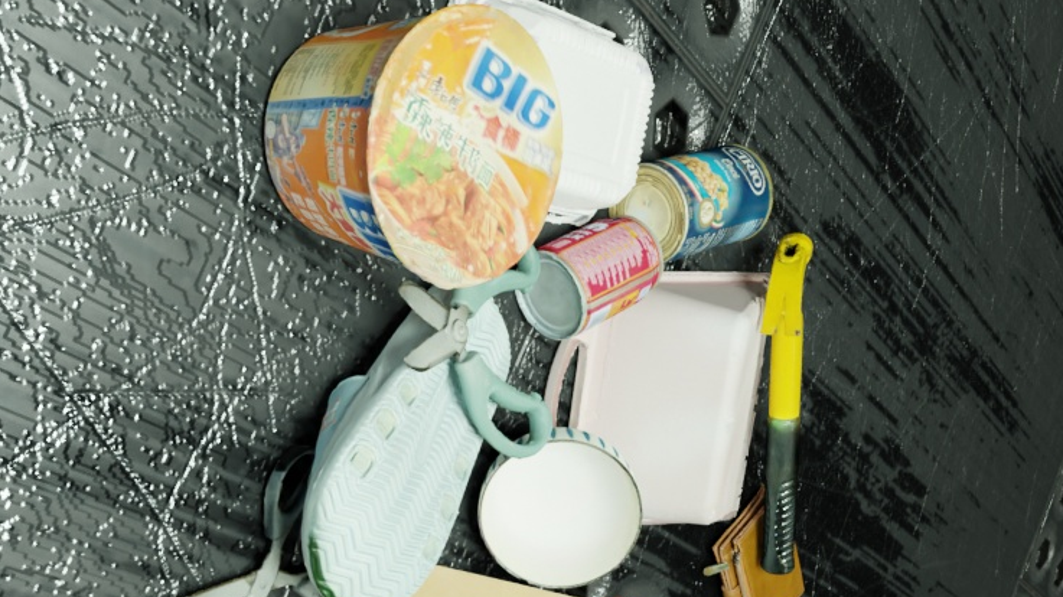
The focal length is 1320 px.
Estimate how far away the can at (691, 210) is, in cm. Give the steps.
Edges: (609, 214), (770, 173)
Real size parallel to the image plane ≈ 12.5 cm
Size in the image = √((770 - 609)² + (214 - 173)²) = 166 px
Depth = focal length · real size / size in the image = 1320 · 12.5 / 166 = 99.4 cm
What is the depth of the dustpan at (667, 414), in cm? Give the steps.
Edges: (664, 272), (664, 524)
Real size parallel to the image plane ≈ 20.8 cm
Size in the image = 524 - 272 = 252 px
Depth = focal length · real size / size in the image = 1320 · 20.8 / 252 = 109.0 cm
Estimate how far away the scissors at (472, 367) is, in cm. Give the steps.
Edges: (528, 251), (527, 456)
Real size parallel to the image plane ≈ 13.2 cm
Size in the image = √((528 - 527)² + (456 - 251)²) = 205 px
Depth = focal length · real size / size in the image = 1320 · 13.2 / 205 = 85.0 cm
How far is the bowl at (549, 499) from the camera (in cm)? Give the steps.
Edges: (476, 510), (642, 510)
Real size parallel to the image plane ≈ 12.0 cm
Size in the image = 642 - 476 = 166 px
Depth = focal length · real size / size in the image = 1320 · 12.0 / 166 = 95.4 cm
